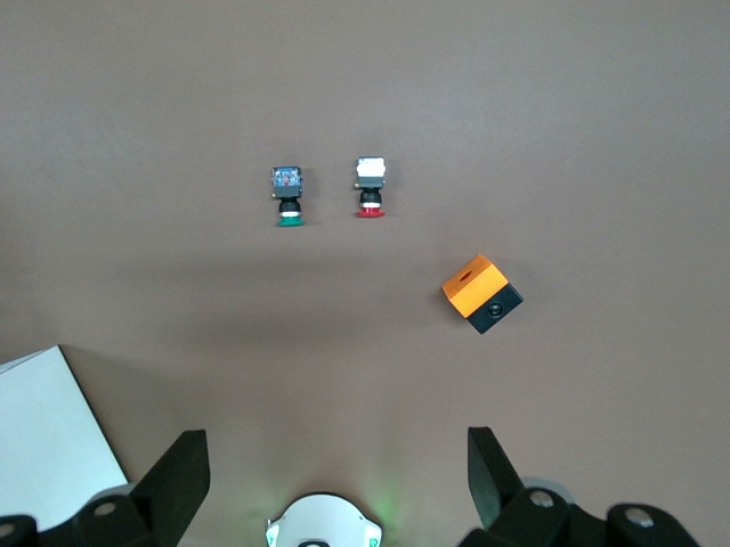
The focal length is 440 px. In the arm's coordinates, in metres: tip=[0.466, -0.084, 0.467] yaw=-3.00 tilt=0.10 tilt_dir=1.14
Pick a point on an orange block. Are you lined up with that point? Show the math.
Orange block: pixel (480, 279)
Where the gripper would land: (375, 249)
Error right in the picture ≈ 0.134 m
Error up in the picture ≈ -0.029 m
Picture right, in the arm's axes = (cos(yaw), sin(yaw)) = (cos(-3.00), sin(-3.00)) = (-0.990, -0.141)
Picture up, in the arm's axes = (-sin(yaw), cos(yaw)) = (0.141, -0.990)
Move = error right * picture right + error up * picture up = 0.134 * (-0.990, -0.141) + (-0.029) * (0.141, -0.990) = (-0.137, 0.010) m
New position = tip + move = (0.466, -0.084) + (-0.137, 0.010) = (0.329, -0.074) m
Distance to move = sqrt((-0.137)^2 + 0.010^2) = 0.137 m
Lined up (within 0.02 m)? 0.137 >= 0.02, so no
